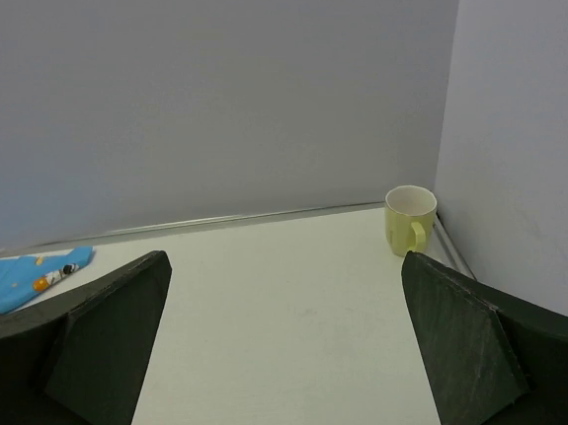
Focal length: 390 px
**Tell me the distance from the viewpoint to the spot at pixel [317, 322].
(A) 62 centimeters
(B) 96 centimeters
(C) 150 centimeters
(D) 39 centimeters**
A

**Which would the camera see as farther away: the spot at pixel [130, 322] or the spot at pixel [193, 343]?
(A) the spot at pixel [130, 322]
(B) the spot at pixel [193, 343]**
B

**How long would a straight line from the spot at pixel [59, 272] to the spot at pixel [362, 186] be?
(A) 64 centimeters
(B) 41 centimeters
(C) 99 centimeters
(D) 153 centimeters**
A

**Give the depth of the spot at pixel [362, 186] relative to the camera.
(A) 84 centimeters
(B) 121 centimeters**
A

**depth from camera for the spot at pixel [489, 362]
(A) 8 centimeters
(B) 5 centimeters**
A

**Please tell me the depth of the spot at pixel [186, 226] as seen from the camera.
(A) 85 centimeters
(B) 39 centimeters**
A

